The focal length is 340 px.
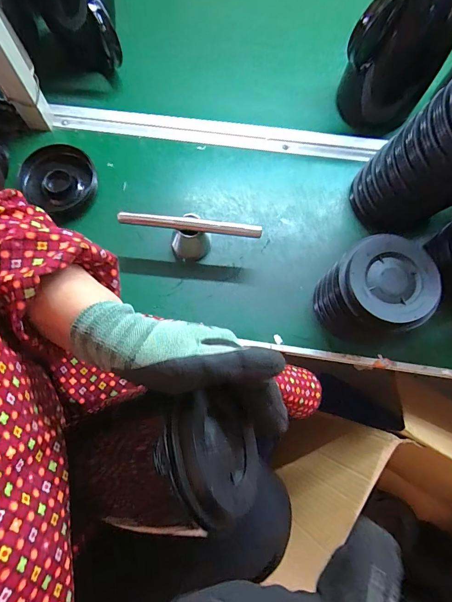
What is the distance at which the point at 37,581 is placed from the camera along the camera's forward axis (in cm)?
19.5

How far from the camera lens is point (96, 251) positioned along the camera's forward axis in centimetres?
27.2

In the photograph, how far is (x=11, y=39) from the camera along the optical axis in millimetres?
485

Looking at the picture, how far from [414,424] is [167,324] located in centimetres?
45.5

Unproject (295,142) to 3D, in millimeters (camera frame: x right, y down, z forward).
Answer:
(112, -259, 604)

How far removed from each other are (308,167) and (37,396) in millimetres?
529

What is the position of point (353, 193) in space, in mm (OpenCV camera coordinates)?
(206, -172, 593)

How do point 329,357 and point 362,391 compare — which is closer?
point 329,357

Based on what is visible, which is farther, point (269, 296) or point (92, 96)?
point (92, 96)

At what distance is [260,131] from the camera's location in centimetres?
60.8

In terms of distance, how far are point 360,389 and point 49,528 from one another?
866mm

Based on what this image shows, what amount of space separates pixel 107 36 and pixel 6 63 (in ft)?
0.533

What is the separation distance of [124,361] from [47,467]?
10.7cm

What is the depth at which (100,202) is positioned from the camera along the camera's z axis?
21.73 inches

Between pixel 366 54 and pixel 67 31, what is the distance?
0.514 meters

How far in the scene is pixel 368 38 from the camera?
1.709ft

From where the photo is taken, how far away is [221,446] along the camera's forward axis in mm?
261

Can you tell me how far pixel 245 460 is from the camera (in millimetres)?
286

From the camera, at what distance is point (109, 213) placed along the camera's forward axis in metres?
0.545

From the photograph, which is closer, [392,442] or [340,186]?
[392,442]

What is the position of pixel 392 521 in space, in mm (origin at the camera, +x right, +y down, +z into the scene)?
(358, 482, 722)

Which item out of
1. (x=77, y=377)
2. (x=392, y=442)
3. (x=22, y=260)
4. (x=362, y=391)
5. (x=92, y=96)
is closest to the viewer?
(x=22, y=260)

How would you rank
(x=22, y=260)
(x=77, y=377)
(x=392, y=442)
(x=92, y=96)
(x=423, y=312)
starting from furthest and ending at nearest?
(x=92, y=96) → (x=392, y=442) → (x=423, y=312) → (x=77, y=377) → (x=22, y=260)
